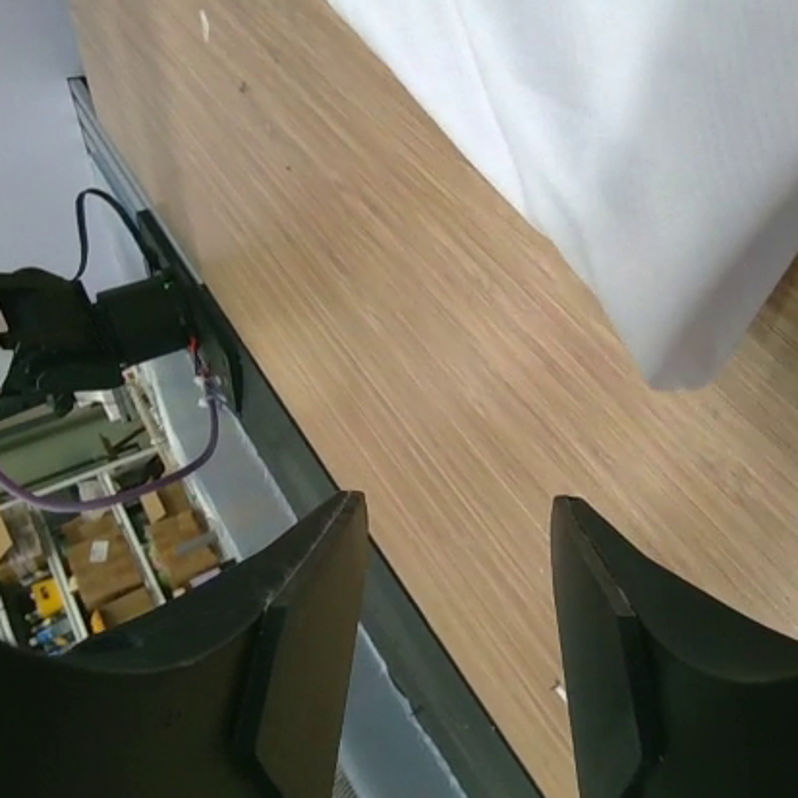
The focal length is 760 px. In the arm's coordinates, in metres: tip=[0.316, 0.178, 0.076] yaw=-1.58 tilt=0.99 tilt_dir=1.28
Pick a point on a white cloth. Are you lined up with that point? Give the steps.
White cloth: at (673, 109)
Where the gripper would land, going straight down: (686, 400)
Gap right in the image ≈ 0.008 m
Gap up in the image ≈ 0.072 m
Image right, in the arm's axes = (cos(yaw), sin(yaw)) = (cos(-1.58), sin(-1.58)) = (-0.009, -1.000)
Image up, in the arm's axes = (-sin(yaw), cos(yaw)) = (1.000, -0.009)
Move = gap right · image right + gap up · image up = 0.008 · (-0.009, -1.000) + 0.072 · (1.000, -0.009) = (0.072, -0.009) m
New position = tip + move = (0.316, 0.178) + (0.072, -0.009) = (0.388, 0.169) m
Distance to move = √(0.072² + (-0.009)²) = 0.073 m
Lined up (within 0.02 m)? 0.073 ≥ 0.02, so no
